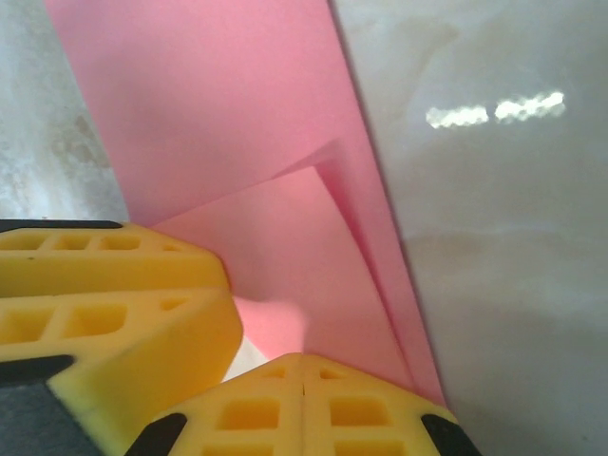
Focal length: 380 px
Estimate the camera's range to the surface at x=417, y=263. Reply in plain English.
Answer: The depth is 65 mm.
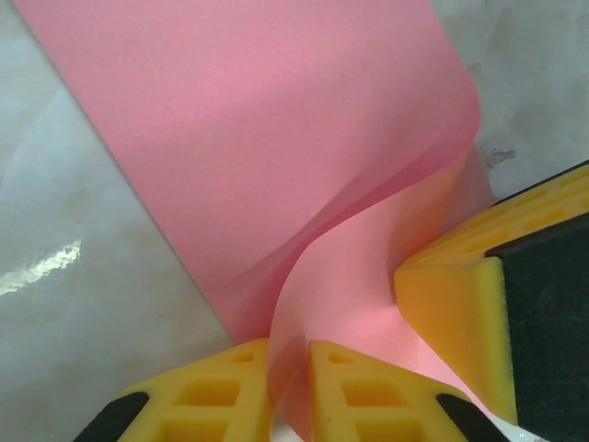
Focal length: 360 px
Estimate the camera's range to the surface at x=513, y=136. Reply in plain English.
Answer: The depth is 123 mm.
